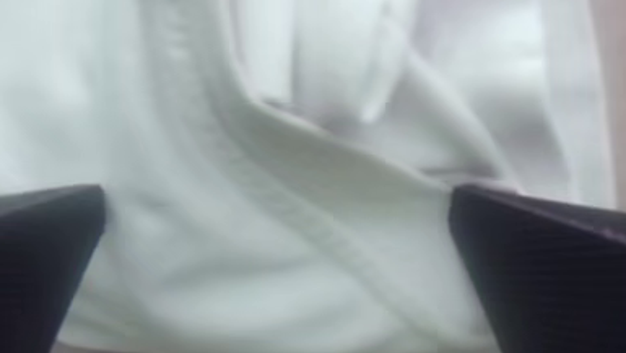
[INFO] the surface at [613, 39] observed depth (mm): 108
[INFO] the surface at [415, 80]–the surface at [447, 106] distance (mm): 8
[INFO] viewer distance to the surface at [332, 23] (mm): 97
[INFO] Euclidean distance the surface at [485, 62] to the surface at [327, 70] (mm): 32
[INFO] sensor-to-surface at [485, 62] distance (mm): 105
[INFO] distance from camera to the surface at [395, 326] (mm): 116
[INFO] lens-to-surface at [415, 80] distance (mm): 103
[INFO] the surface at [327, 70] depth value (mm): 99
